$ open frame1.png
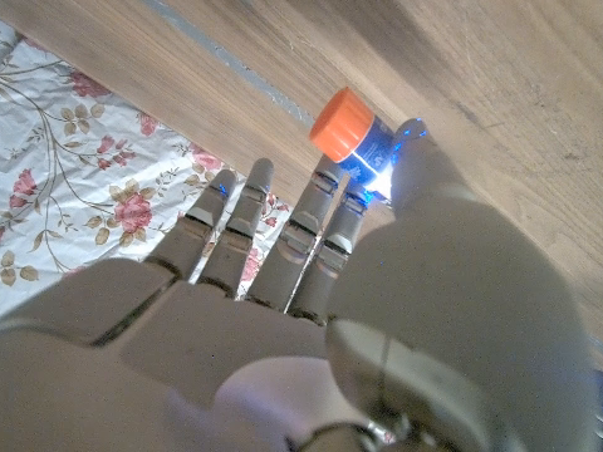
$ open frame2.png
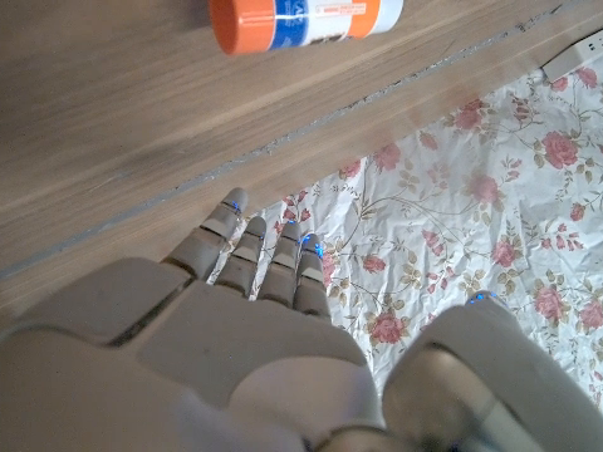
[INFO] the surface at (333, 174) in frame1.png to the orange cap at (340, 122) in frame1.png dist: 1.0 in
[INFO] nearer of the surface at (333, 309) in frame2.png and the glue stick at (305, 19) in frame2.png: The glue stick at (305, 19) in frame2.png
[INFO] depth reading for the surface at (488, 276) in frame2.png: 22.1 in
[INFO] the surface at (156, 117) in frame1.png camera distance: 17.2 in
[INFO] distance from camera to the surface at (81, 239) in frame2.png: 10.0 in
